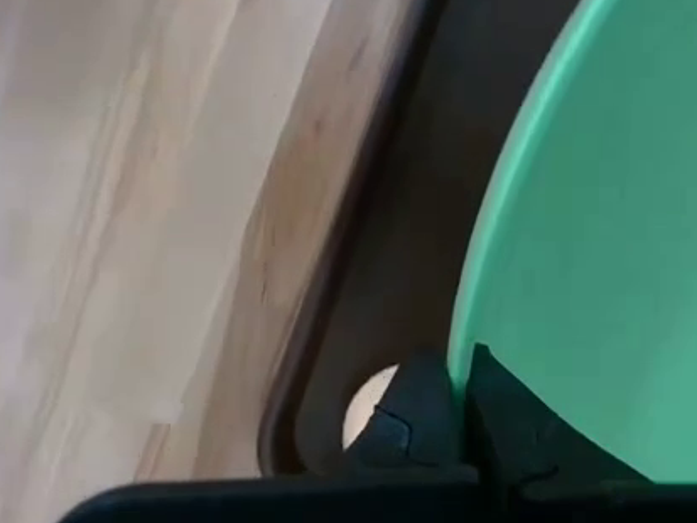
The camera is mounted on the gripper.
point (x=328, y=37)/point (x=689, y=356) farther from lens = point (x=328, y=37)
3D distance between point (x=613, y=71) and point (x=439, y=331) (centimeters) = 25.6
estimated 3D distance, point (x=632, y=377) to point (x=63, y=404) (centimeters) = 30.9
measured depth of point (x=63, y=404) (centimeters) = 32.6
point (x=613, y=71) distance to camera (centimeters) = 10.0
